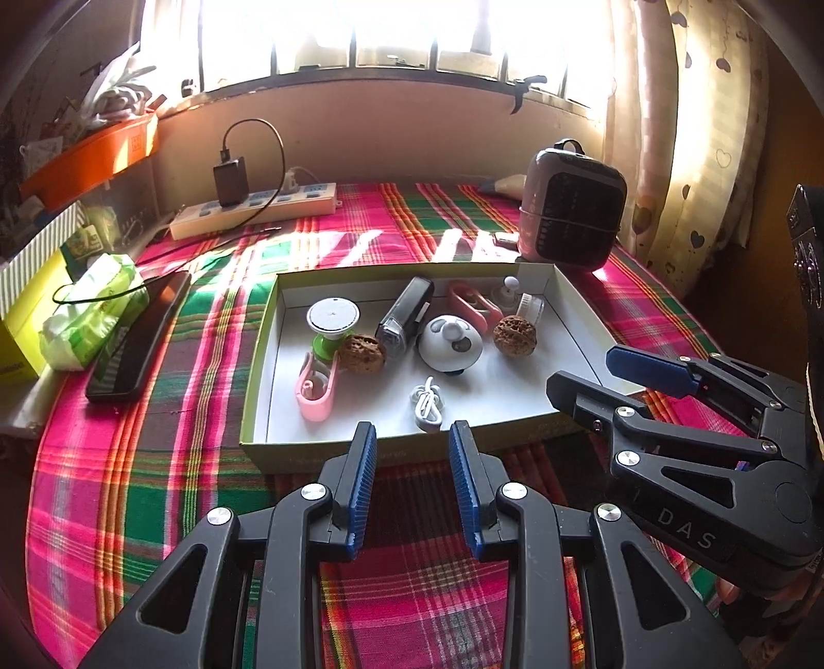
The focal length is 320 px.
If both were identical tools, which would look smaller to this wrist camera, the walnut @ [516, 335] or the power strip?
The power strip.
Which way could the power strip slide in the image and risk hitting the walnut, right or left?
Right.
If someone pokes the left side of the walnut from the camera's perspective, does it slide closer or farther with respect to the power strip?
Farther.
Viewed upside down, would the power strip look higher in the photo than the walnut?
No.
